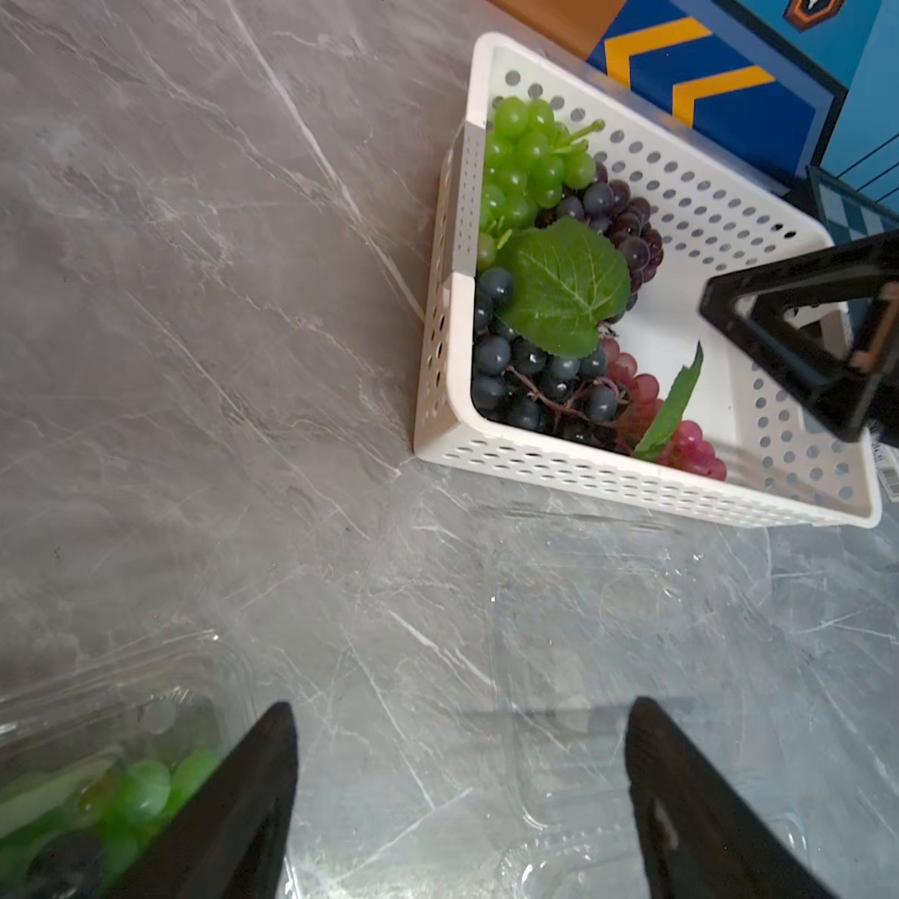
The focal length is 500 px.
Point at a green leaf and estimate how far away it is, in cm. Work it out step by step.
Pixel: (565, 264)
Endpoints: (507, 245), (606, 318)
Apparent size = √((606 − 507)² + (318 − 245)²) = 123 px
True size ≈ 6.4 cm
Distance = focal length × true size ÷ apparent size = 500 × 6.4 ÷ 123 = 26.0 cm
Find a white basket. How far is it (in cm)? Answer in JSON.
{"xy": [799, 479], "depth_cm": 34.9}
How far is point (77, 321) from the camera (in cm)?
22.2
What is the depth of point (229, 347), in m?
0.247
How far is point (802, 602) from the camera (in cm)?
38.3
